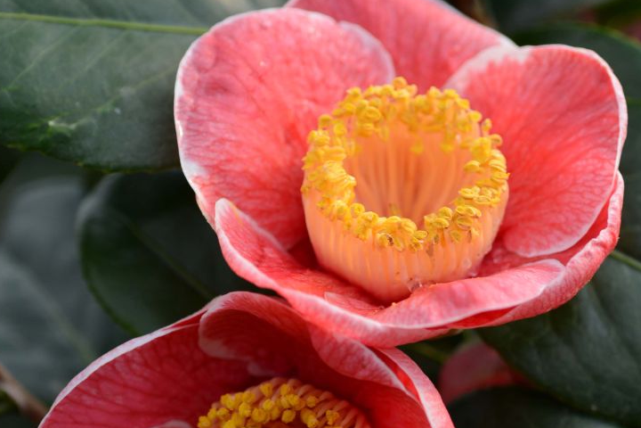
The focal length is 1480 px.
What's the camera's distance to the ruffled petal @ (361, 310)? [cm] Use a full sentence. The ruffled petal @ (361, 310) is at a depth of 17.3 centimeters.
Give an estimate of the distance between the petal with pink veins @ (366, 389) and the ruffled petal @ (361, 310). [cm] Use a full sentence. A straight line from the petal with pink veins @ (366, 389) to the ruffled petal @ (361, 310) would be 1.0 centimeters long.
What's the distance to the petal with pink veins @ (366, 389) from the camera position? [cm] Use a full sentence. Looking through the camera, the petal with pink veins @ (366, 389) is about 17.7 centimeters away.
